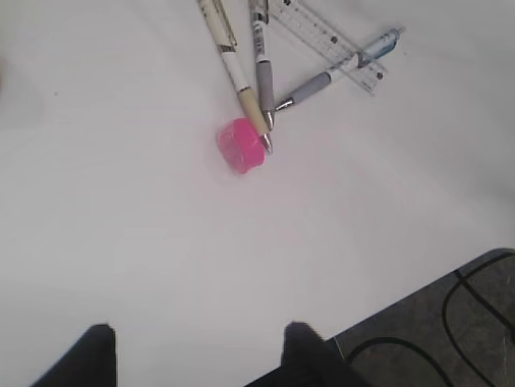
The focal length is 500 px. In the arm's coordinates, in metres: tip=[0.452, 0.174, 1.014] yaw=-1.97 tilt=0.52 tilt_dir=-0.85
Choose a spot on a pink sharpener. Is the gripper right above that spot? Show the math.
Pink sharpener: pixel (241, 147)
Going straight down, the gripper lands at: (111, 303)
Offset right in the picture ≈ 0.088 m
Offset up in the picture ≈ 0.114 m
Picture right, in the arm's axes = (cos(yaw), sin(yaw)) = (cos(-1.97), sin(-1.97)) = (-0.389, -0.921)
Picture up, in the arm's axes = (-sin(yaw), cos(yaw)) = (0.921, -0.389)
Move = offset right * picture right + offset up * picture up = 0.088 * (-0.389, -0.921) + 0.114 * (0.921, -0.389) = (0.071, -0.125) m
Goal = tip + move = (0.452, 0.174) + (0.071, -0.125) = (0.523, 0.049) m
Length of the move = sqrt(0.071^2 + (-0.125)^2) = 0.144 m
Lined up (within 0.02 m)? 0.144 >= 0.02, so no
